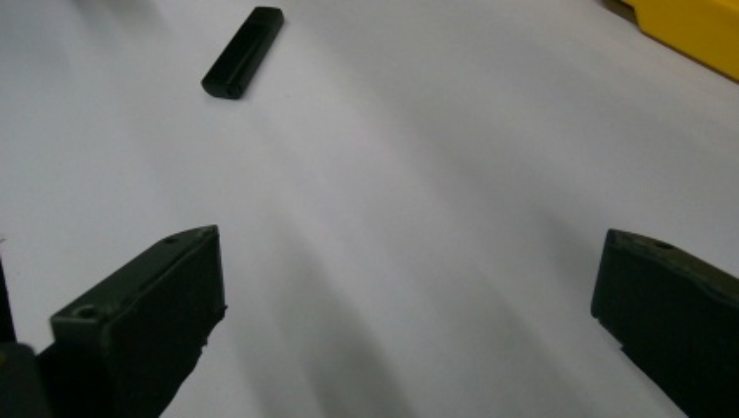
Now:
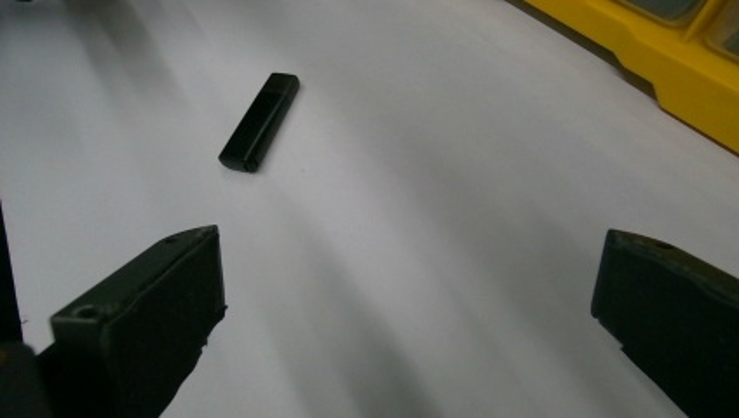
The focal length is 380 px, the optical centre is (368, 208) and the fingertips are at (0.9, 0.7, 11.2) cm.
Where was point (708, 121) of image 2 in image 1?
[687, 38]
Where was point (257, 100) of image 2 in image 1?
[241, 30]
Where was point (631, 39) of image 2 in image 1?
out of view
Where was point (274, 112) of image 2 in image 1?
[258, 42]
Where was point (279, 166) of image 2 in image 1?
[264, 91]
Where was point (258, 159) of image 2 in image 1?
[242, 84]
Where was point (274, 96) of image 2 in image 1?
[258, 27]
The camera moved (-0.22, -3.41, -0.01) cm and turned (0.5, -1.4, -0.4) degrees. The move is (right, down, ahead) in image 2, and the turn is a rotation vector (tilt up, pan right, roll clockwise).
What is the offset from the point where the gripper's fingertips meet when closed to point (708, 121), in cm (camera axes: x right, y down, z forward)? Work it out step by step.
Same point in image 1: (687, 38)
Lens distortion: small
With the camera's turn undone = (687, 38) rotated by (-0.5, 1.4, 0.4) degrees = (703, 41)
Parallax in y = 41 - 121 = -80 px
Pixels from centre = 41 - 208 = -167 px
Depth = (focal length * move down - pixels from centre * move ahead) / parallax = (380 * (-3.41) - (-167) * (-0.01)) / (-80) = (-1295.8 - 1.67) / (-80) = -1297.47 / (-80) = 16.2 cm
Right of the camera = (x - centre x) * depth / focal length = (708 - 368) * 16.2 / 380 = 14.5 cm
Down from the camera = (y - centre y) * depth / focal length = (121 - 208) * 16.2 / 380 = -3.7 cm
From the fingertips = (right, down, depth) - fingertips = (14.5, -3.7, 16.2) - (0.9, 0.7, 11.2) = (13.6, -4.4, 5.0) cm
Between the fingers? no
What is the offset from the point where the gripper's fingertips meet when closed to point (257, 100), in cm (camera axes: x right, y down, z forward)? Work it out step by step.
Same point in image 1: (241, 30)
Lens distortion: small
With the camera's turn undone = (241, 30) rotated by (-0.5, 1.4, 0.4) degrees = (253, 35)
Parallax in y = 35 - 100 = -65 px
Pixels from centre = 35 - 208 = -173 px
Depth = (focal length * move down - pixels from centre * move ahead) / parallax = (380 * (-3.41) - (-173) * (-0.01)) / (-65) = (-1295.8 - 1.73) / (-65) = -1297.53 / (-65) = 20.0 cm
Right of the camera = (x - centre x) * depth / focal length = (257 - 368) * 20.0 / 380 = -5.8 cm
Down from the camera = (y - centre y) * depth / focal length = (100 - 208) * 20.0 / 380 = -5.7 cm
From the fingertips = (right, down, depth) - fingertips = (-5.8, -5.7, 20.0) - (0.9, 0.7, 11.2) = (-6.7, -6.4, 8.8) cm
Between the fingers? no
